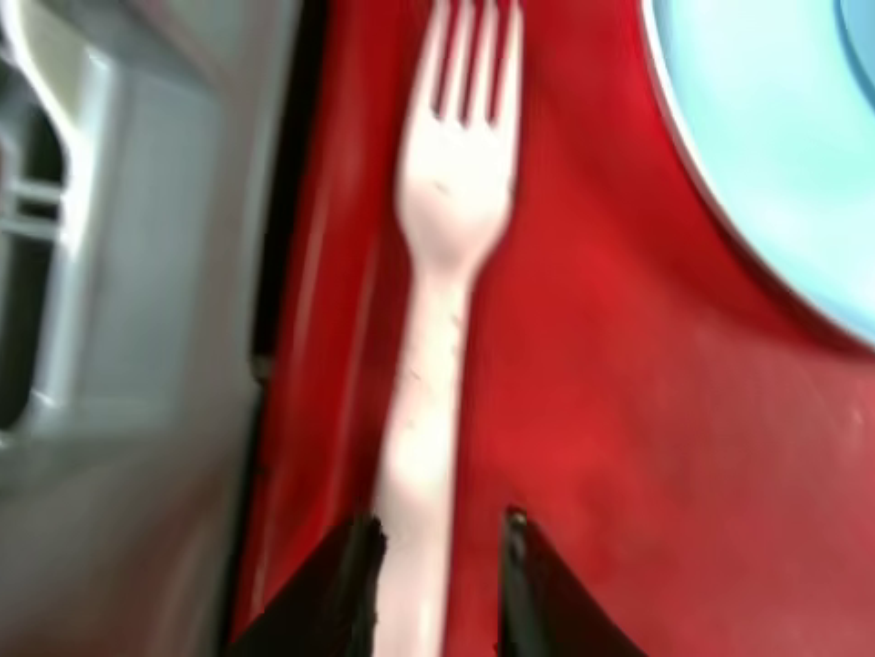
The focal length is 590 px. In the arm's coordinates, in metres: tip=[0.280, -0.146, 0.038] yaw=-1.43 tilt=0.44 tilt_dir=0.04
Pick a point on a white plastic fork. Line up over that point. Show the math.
White plastic fork: pixel (449, 203)
Spot straight below the gripper: (426, 473)
Offset right in the image: about 0.005 m
Offset up in the image: about 0.062 m
Image right, in the arm's axes = (cos(yaw), sin(yaw)) = (cos(-1.43), sin(-1.43)) = (0.140, -0.990)
Image up, in the arm's axes = (-sin(yaw), cos(yaw)) = (0.990, 0.140)
Move = offset right * image right + offset up * image up = 0.005 * (0.140, -0.990) + 0.062 * (0.990, 0.140) = (0.062, 0.004) m
Goal = tip + move = (0.280, -0.146) + (0.062, 0.004) = (0.342, -0.142) m
Length of the move = sqrt(0.062^2 + 0.004^2) = 0.062 m
Lined up to begin with (within 0.02 m)? 0.062 >= 0.02, so no
